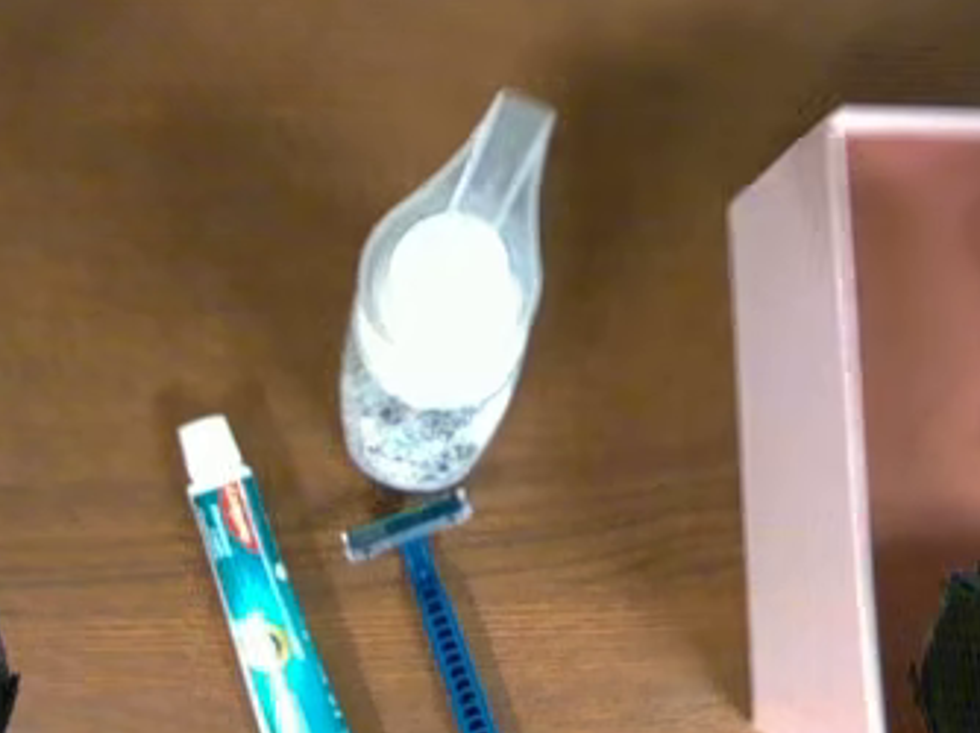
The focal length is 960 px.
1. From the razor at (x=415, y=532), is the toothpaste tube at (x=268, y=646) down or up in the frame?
Down.
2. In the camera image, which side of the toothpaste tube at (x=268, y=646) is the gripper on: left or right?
Right.
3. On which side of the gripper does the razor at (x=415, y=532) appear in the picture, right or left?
Left.
